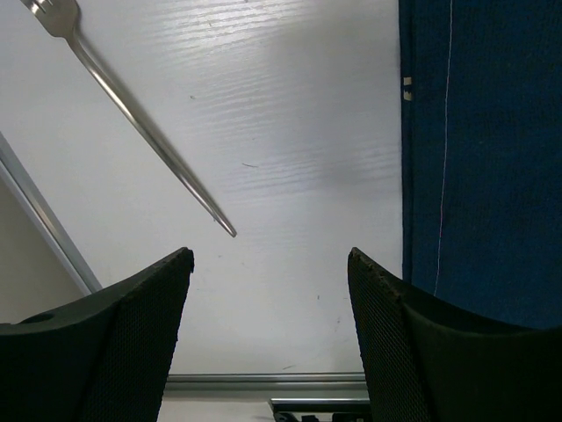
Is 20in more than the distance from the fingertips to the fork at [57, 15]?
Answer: Yes.
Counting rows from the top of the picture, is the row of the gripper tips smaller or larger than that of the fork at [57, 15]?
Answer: The row number is larger for the gripper tips.
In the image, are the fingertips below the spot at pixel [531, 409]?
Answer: No.
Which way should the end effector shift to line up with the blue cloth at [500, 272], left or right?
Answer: Right, that's it.
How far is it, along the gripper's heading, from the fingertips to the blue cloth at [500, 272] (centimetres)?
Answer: 4.8cm or so.
